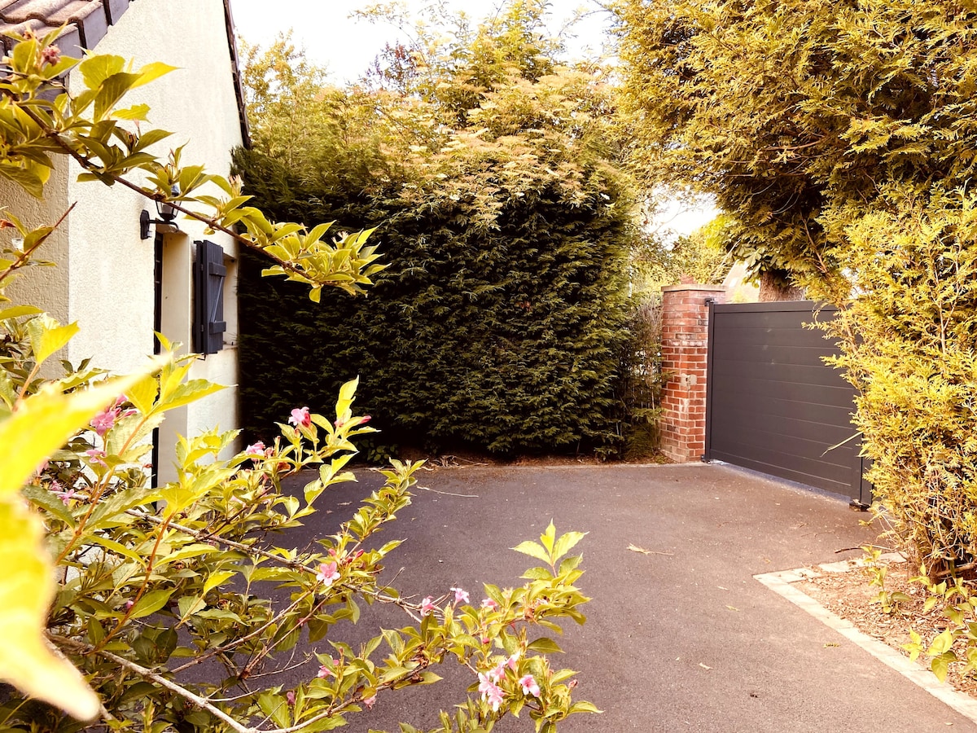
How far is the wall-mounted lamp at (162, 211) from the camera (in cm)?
352.5
